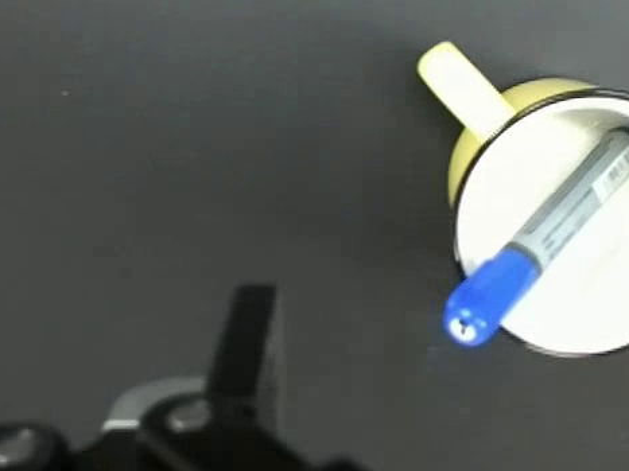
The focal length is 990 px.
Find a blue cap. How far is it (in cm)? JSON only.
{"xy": [503, 279], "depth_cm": 33.9}
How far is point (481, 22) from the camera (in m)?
0.412
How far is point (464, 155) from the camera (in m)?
0.397
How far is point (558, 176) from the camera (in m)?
0.396
